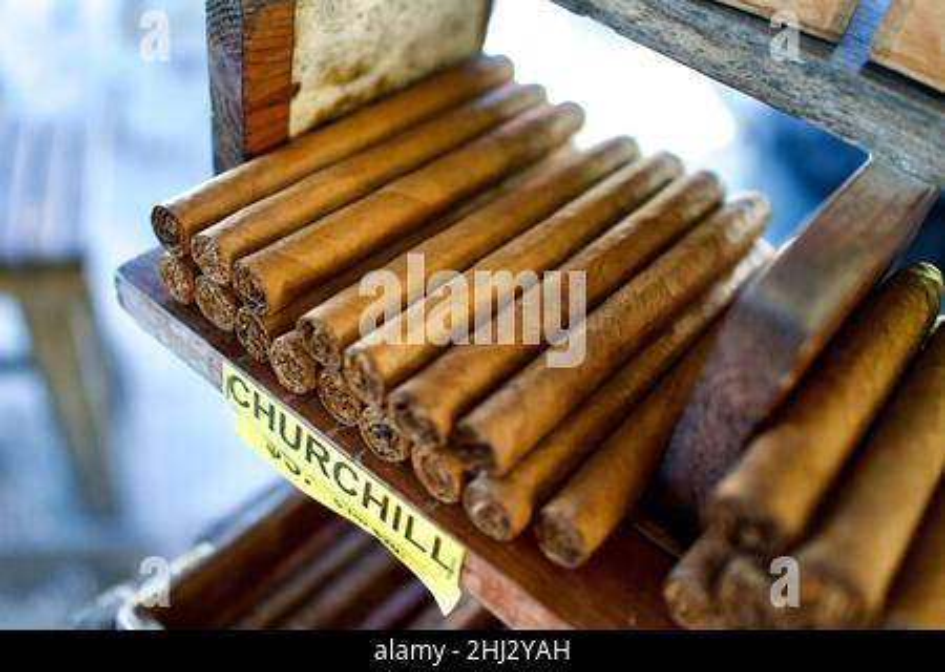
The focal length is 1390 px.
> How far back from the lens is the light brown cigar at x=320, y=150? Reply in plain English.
It's roughly 54.4cm from the lens.
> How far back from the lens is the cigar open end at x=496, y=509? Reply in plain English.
44.2cm.
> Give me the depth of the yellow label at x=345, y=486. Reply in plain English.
It's about 48.5cm away.
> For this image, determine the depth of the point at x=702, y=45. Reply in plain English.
46.0cm or so.
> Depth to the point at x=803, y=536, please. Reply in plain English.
Maybe 40.6cm.
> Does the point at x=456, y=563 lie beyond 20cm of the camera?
Yes.
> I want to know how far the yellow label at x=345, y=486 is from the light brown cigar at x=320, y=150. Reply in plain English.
Roughly 13.9cm.
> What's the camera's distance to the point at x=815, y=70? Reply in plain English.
About 44.1cm.
